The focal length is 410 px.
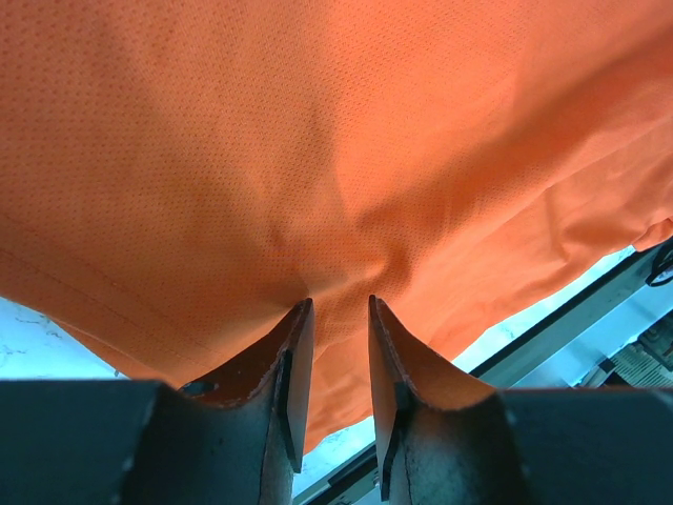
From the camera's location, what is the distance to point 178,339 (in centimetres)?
13.3

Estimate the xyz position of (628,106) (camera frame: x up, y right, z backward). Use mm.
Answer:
(61, 118, -168)

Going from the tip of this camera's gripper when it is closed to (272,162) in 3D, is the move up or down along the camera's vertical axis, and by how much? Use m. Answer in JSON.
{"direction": "up", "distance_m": 0.045}

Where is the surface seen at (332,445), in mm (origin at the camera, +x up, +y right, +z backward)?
(-149, -8, -320)

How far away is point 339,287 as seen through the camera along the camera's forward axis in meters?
0.155

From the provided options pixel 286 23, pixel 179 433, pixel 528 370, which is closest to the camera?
pixel 179 433

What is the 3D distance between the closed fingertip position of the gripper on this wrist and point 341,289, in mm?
9

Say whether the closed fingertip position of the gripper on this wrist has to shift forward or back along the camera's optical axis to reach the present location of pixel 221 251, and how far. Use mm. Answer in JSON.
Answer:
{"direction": "back", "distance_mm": 25}

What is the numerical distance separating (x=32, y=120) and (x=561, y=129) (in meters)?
0.173

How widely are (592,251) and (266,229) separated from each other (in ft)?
0.854

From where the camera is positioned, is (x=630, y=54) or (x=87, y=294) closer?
(x=87, y=294)

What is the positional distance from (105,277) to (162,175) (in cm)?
3.1

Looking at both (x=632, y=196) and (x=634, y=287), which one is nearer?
(x=632, y=196)

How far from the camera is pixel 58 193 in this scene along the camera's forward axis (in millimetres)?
88

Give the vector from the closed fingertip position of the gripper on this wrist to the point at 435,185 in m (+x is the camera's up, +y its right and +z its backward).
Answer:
(0.045, 0.037, -0.007)

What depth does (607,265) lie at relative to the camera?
408mm

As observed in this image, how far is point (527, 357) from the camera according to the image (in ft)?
1.498

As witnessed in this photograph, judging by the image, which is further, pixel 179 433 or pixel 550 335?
pixel 550 335

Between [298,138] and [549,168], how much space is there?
105 mm

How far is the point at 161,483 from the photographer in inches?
1.42

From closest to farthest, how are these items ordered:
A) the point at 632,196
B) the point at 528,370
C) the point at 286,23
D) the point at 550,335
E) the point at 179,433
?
the point at 179,433, the point at 286,23, the point at 632,196, the point at 550,335, the point at 528,370

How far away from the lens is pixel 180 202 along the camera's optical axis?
0.107 meters

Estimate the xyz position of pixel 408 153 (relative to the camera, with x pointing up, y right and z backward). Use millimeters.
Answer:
(36, 23, -145)

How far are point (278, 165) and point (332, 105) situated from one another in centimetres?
2.3

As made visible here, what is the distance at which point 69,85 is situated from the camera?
0.079m

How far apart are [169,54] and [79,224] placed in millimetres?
44

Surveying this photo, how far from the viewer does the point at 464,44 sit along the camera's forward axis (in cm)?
12.9
